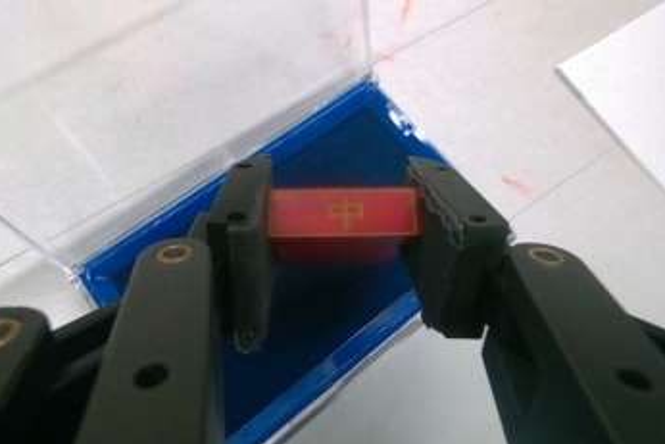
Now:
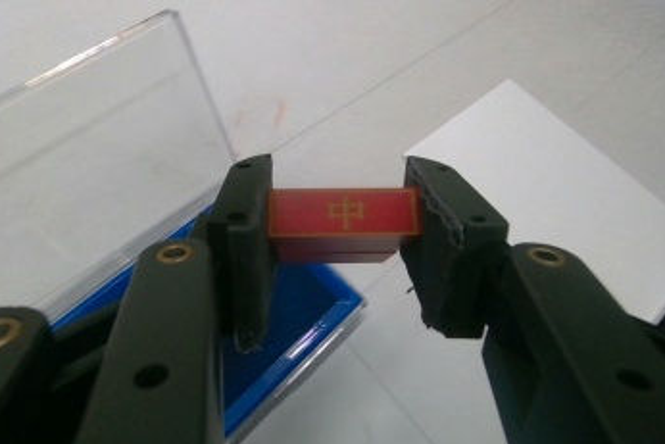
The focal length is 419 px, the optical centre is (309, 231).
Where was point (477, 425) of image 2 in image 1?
hidden
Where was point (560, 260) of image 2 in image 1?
on the gripper
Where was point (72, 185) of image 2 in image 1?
[165, 70]
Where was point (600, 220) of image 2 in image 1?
out of view
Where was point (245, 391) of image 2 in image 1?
[370, 322]
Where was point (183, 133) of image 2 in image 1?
[293, 20]
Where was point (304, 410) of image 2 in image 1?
[428, 353]
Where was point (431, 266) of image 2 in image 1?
on the gripper
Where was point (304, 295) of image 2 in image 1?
hidden
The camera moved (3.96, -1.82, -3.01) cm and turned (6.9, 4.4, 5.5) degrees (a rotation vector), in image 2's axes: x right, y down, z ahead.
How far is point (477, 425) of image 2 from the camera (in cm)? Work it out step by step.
Match in image 1: hidden, so can't triangulate
Depth ~ 18.5 cm
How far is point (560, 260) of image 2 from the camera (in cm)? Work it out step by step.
Match in image 1: it moves with the camera, so can't triangulate
Depth ~ 7.7 cm
